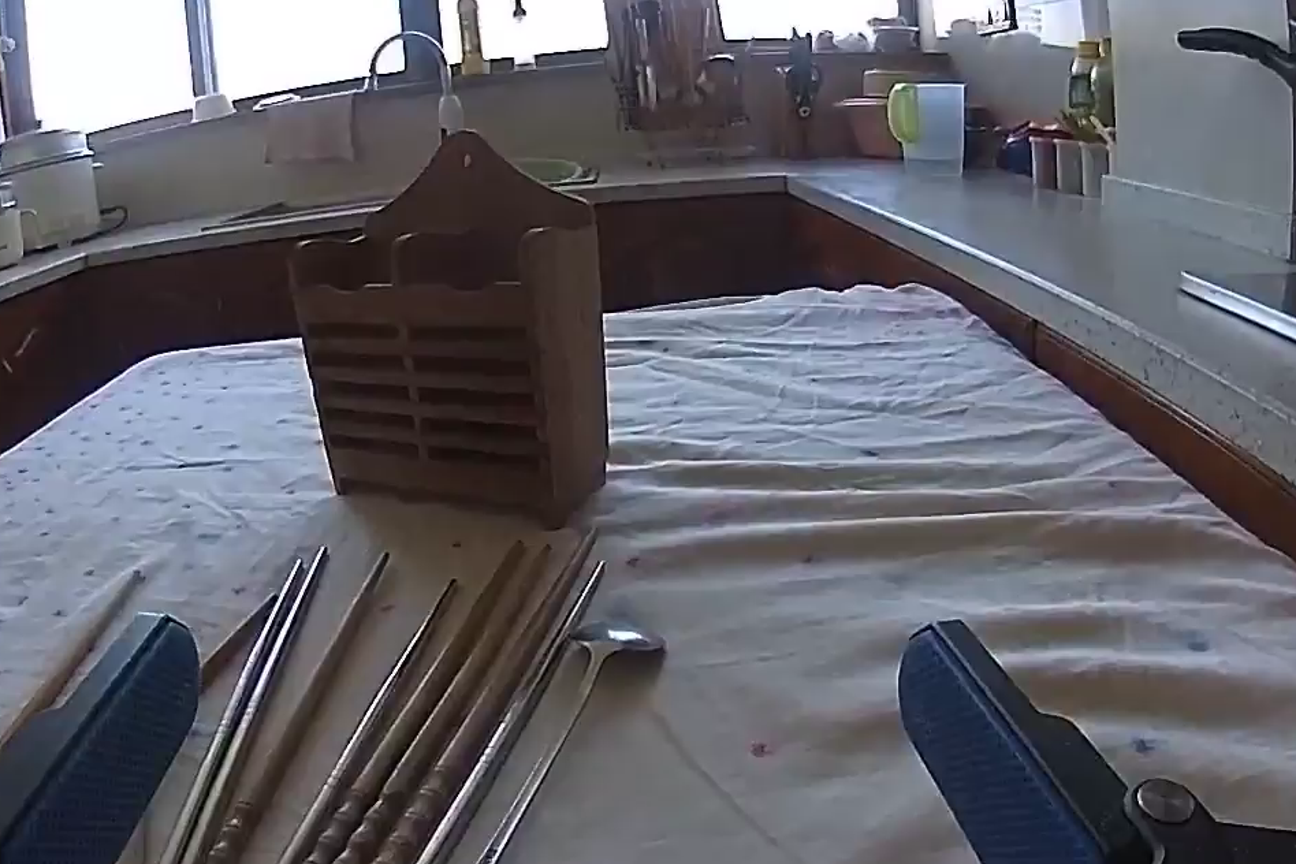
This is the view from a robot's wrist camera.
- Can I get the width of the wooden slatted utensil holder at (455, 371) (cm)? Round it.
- 15 centimetres
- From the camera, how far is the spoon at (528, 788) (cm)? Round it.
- 22 centimetres
